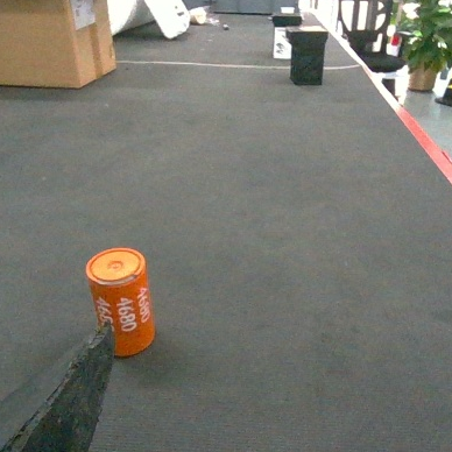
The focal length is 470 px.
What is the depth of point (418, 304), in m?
0.46
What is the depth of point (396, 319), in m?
0.44
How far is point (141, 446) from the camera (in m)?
0.33
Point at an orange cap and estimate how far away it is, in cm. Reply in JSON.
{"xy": [122, 299], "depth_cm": 36.1}
